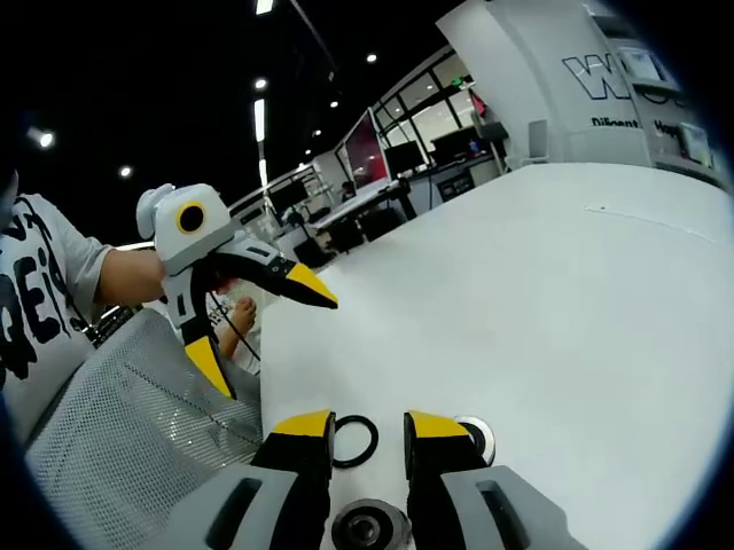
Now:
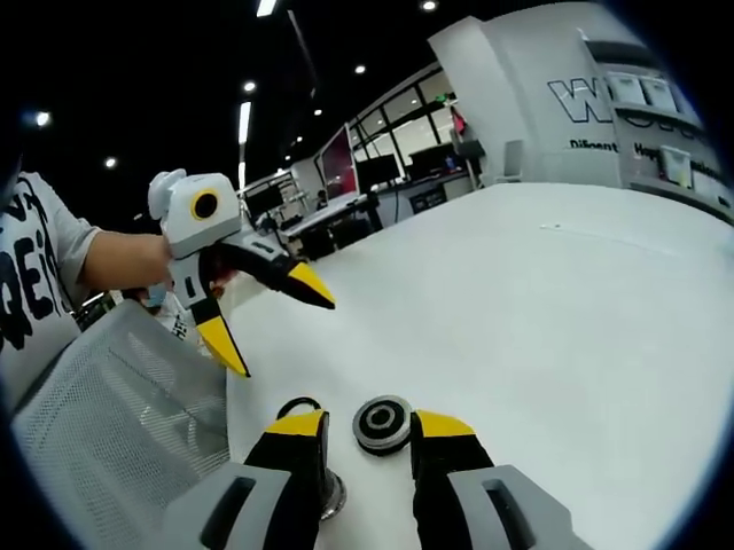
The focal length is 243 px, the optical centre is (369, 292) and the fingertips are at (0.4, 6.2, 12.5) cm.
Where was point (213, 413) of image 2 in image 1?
[243, 419]
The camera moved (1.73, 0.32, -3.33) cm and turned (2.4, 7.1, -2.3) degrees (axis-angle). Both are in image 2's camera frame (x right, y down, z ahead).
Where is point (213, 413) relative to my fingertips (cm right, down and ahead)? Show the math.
In image 1: (243, 419)
Lens distortion: too large to triangulate
Depth by eye ≈ 22.6 cm
Right of the camera ≈ -19.1 cm
Down from the camera ≈ 14.8 cm
From the fingertips = (right, down, depth) - fingertips = (-19.1, 14.8, 22.6) - (0.4, 6.2, 12.5) = (-19.5, 8.6, 10.1) cm
Is that point where the fingertips would close? no
